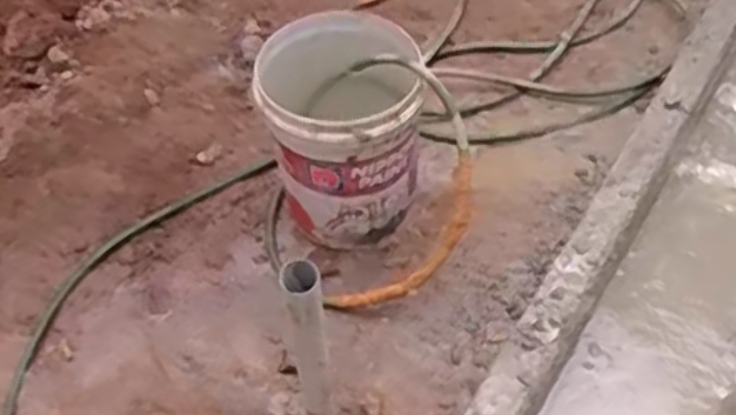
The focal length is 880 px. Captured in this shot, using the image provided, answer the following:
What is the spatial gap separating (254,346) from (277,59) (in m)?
0.550

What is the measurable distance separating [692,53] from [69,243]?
4.379 feet

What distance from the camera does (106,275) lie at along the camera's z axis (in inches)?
72.46

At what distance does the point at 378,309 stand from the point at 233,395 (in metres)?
0.319

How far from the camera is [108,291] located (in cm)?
182.8

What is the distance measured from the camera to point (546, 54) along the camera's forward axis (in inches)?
86.03

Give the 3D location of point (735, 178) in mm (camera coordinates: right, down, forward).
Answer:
(741, -57, 1747)

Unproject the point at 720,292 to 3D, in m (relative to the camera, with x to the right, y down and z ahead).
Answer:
(0.641, 0.156, 1.560)

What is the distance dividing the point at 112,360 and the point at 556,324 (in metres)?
0.868

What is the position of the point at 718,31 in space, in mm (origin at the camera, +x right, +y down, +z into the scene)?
(711, -354, 1783)

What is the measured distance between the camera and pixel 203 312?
1.776 meters

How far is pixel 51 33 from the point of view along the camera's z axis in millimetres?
2306

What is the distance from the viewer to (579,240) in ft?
4.907

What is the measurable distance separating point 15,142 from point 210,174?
454 millimetres

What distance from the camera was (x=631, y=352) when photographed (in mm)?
1470

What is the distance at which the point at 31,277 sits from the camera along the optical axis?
1.838 meters

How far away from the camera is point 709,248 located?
1.633 meters

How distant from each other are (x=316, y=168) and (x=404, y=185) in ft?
0.609
